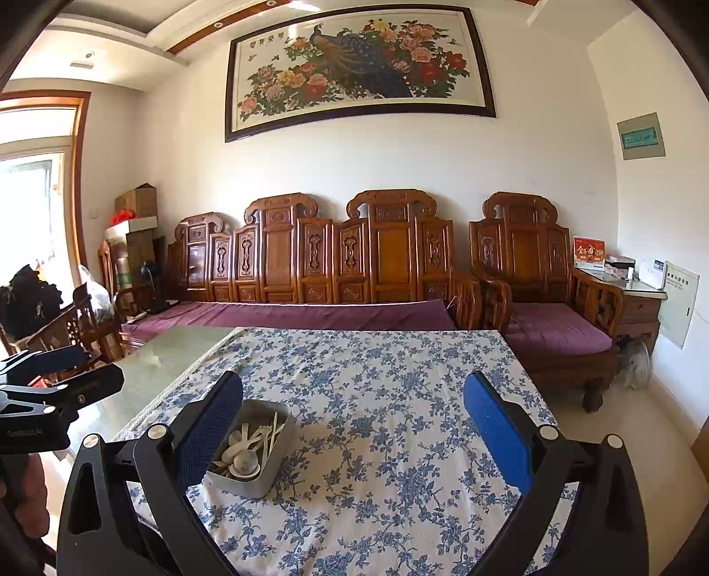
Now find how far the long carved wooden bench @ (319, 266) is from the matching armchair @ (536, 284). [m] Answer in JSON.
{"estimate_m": 1.330}
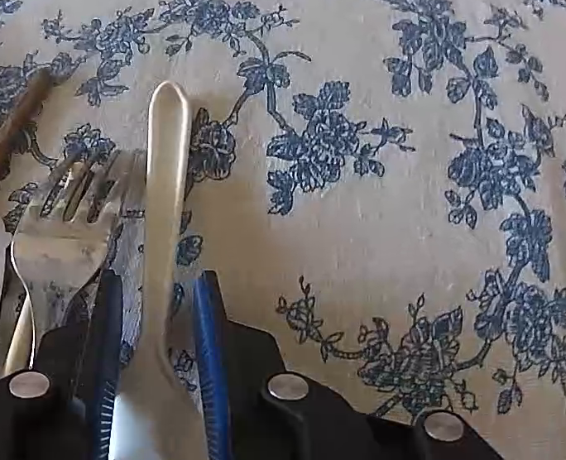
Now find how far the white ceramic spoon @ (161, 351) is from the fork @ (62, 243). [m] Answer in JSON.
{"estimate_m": 0.037}
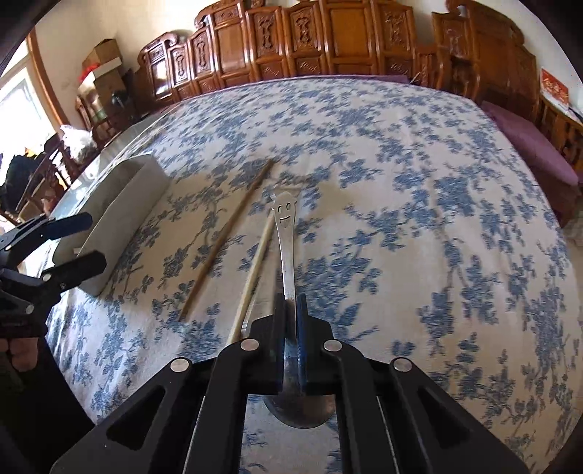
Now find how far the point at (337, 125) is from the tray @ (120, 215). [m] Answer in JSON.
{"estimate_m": 0.326}
